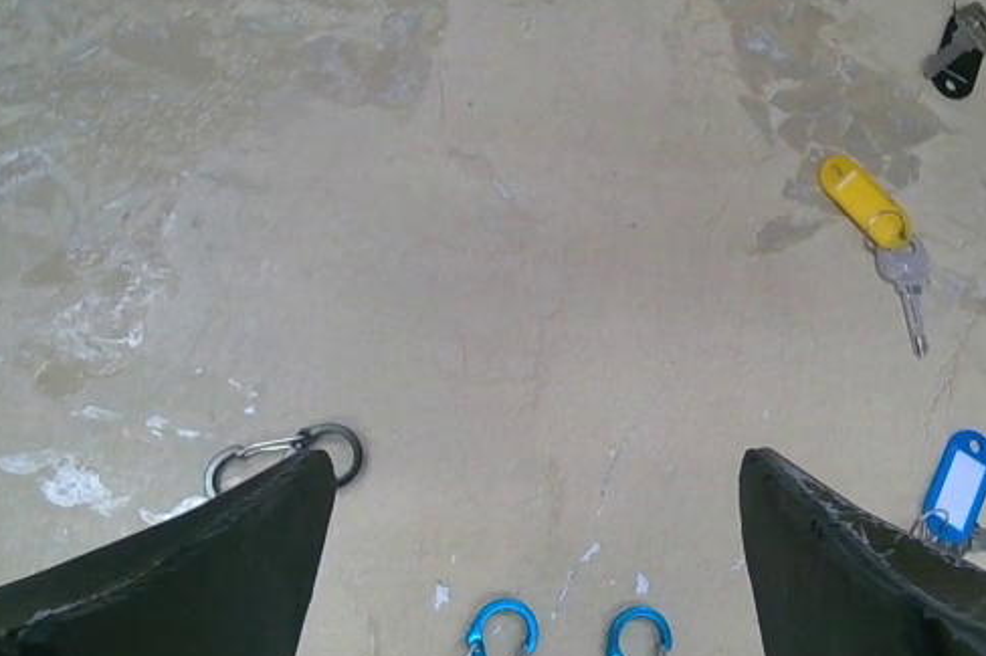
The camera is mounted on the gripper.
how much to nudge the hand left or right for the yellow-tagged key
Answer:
13.6 centimeters to the right
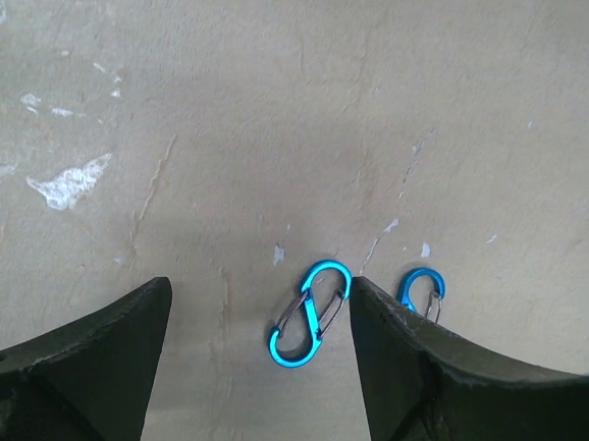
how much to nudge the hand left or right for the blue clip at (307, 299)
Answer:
1.9 centimeters to the right
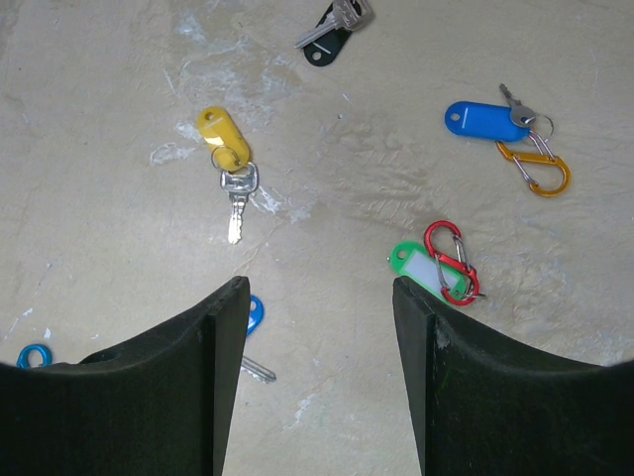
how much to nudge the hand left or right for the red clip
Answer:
8.2 centimeters to the right
